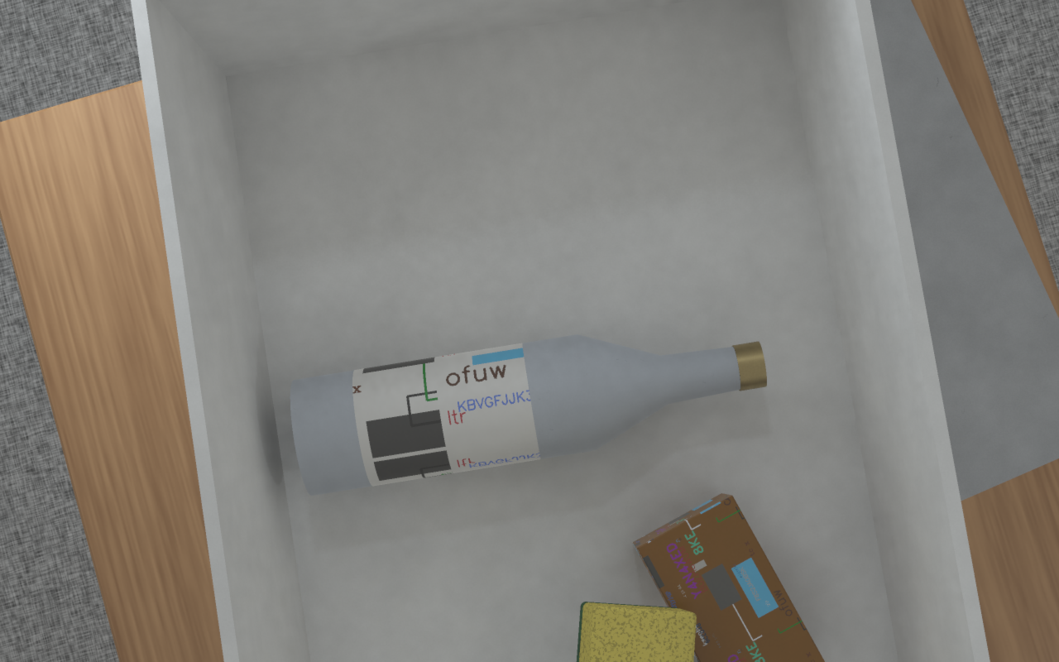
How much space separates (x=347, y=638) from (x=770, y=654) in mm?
280

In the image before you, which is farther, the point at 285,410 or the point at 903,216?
the point at 285,410

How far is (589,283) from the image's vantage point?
1088 millimetres

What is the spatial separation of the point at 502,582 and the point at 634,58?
365 millimetres

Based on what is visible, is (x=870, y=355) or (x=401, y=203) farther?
(x=401, y=203)

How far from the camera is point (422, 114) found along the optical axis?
1.100 m

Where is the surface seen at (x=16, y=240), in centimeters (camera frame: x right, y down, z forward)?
(-35.1, -6.2, 110.2)

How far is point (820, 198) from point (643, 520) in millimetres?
245

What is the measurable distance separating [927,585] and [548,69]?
1.398 feet

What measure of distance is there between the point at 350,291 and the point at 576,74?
21.3 cm

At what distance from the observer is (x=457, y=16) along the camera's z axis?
3.445 ft

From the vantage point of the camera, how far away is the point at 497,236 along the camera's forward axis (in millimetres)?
1092

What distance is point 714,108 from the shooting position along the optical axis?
109.6 centimetres

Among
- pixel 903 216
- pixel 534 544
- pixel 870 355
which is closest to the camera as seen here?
pixel 903 216

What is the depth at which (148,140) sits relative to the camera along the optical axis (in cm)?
110.6

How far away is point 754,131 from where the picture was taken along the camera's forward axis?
109.4cm

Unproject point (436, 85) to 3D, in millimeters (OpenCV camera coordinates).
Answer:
(-64, -168, 1101)

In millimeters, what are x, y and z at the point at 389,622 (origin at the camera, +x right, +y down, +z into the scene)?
(-93, 194, 1072)

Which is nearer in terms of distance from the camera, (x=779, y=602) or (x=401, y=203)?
(x=779, y=602)

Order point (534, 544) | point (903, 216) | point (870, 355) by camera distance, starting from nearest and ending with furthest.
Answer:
point (903, 216) → point (870, 355) → point (534, 544)

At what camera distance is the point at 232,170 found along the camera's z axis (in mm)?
1075

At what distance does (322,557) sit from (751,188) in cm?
38.1

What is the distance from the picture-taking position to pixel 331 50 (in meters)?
1.084
